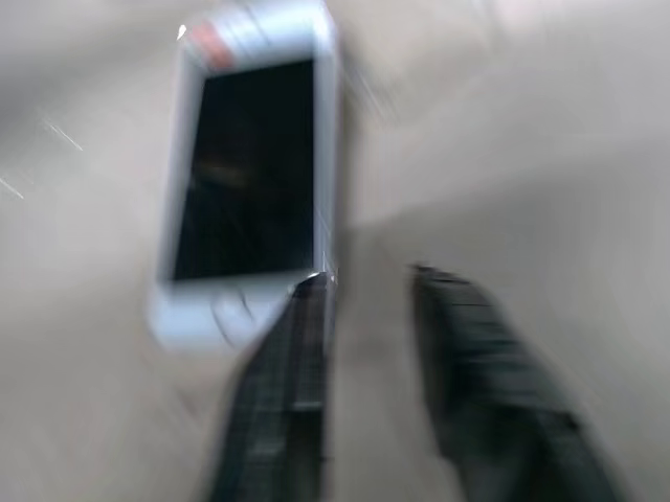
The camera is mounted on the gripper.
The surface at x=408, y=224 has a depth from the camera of 12.5 cm.
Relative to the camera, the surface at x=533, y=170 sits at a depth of 12.3 cm.
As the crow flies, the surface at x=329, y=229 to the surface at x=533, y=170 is 6.4 cm.
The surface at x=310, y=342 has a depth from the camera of 6.9 cm.
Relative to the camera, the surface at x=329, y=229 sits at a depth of 11.9 cm.
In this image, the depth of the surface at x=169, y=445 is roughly 11.3 cm.
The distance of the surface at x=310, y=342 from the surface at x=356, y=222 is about 6.7 cm.
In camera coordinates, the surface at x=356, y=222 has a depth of 13.1 cm.
